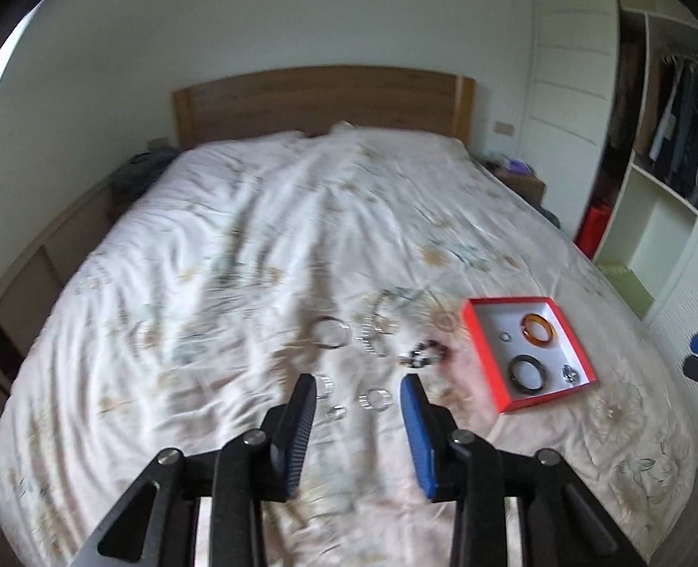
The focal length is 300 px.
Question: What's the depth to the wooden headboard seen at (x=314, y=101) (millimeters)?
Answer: approximately 1502 millimeters

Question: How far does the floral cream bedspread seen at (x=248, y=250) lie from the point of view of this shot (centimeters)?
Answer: approximately 68.0 centimeters

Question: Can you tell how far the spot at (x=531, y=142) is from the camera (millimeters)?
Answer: approximately 1653 millimeters

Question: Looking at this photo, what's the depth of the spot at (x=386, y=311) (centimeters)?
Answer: approximately 51.6 centimeters

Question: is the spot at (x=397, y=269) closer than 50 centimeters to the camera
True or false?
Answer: false

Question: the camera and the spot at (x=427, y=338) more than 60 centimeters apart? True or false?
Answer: false

